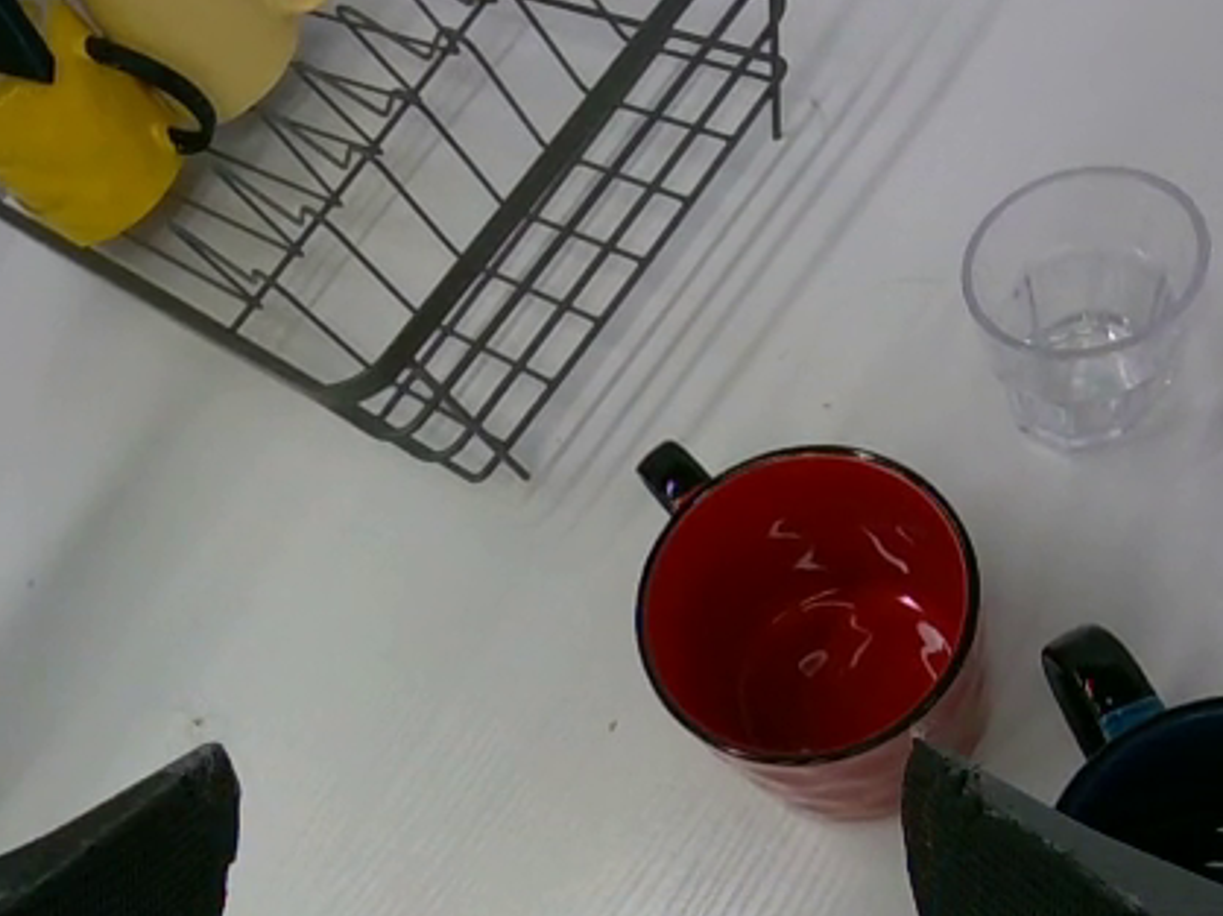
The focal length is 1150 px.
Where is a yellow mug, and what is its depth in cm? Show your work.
Location: (89, 147)
Opposite edges: (0, 180), (130, 50)
Span in pixels = sqrt((130 - 0)^2 + (180 - 50)^2) = 184 px
Physical span: about 8.8 cm
Depth = focal length * physical span / span in pixels = 1150 * 8.8 / 184 = 55.0 cm
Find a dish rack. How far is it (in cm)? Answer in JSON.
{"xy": [510, 103], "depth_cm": 51.4}
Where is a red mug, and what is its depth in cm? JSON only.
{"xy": [808, 592], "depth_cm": 35.8}
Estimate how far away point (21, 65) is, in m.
0.486
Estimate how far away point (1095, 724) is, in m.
0.265
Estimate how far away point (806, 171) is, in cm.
45.1
